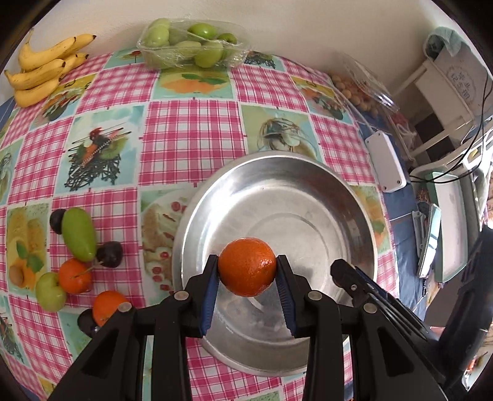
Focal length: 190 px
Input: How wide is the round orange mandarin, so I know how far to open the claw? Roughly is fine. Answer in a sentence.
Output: The real-world width of the round orange mandarin is close to 3 centimetres.
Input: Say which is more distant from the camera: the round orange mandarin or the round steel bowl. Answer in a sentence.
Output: Seen from the camera, of the round orange mandarin and the round steel bowl the further one is the round steel bowl.
